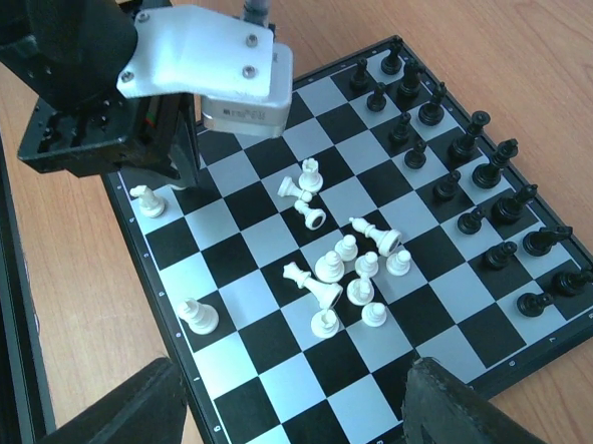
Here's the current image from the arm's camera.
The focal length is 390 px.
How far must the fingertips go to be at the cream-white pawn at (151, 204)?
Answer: That's about 0.222 meters.
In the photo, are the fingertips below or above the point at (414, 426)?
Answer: In the photo, the fingertips are above the point at (414, 426).
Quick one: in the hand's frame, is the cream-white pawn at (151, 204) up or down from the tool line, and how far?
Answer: Move the gripper 0.029 meters down.
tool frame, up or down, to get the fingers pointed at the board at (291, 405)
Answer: The gripper should go down.
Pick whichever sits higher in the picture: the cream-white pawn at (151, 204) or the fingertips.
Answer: In the picture, the cream-white pawn at (151, 204) appears higher than the fingertips.
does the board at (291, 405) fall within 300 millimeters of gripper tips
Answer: Yes.
